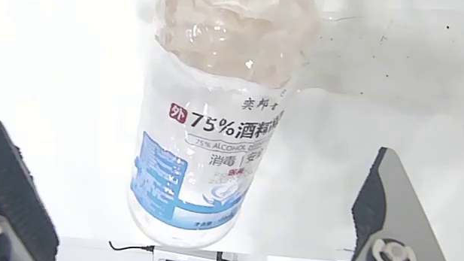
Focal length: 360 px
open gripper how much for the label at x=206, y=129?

55 mm.

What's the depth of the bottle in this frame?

126 mm.

